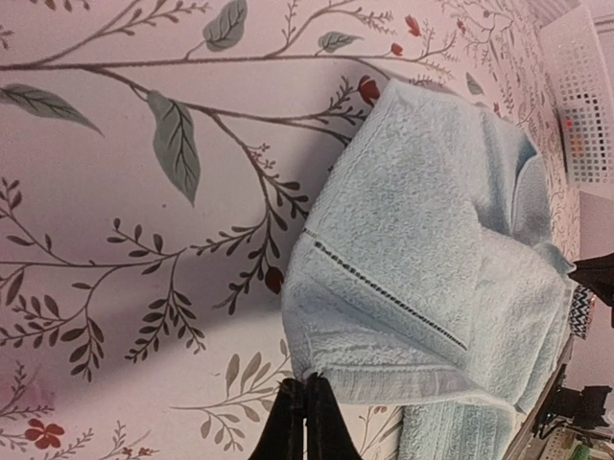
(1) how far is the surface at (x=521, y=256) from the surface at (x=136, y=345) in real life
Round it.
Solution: ~26 cm
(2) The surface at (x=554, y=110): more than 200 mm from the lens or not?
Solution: Yes
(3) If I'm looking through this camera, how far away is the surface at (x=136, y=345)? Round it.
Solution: Estimated at 9 cm.
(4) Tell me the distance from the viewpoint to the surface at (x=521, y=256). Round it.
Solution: 22 cm, roughly.
